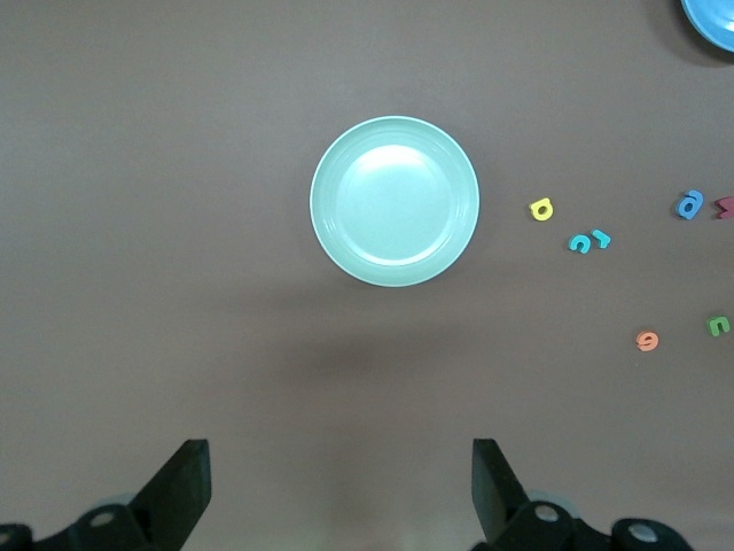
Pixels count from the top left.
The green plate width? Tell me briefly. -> The green plate measures 198 millimeters across.
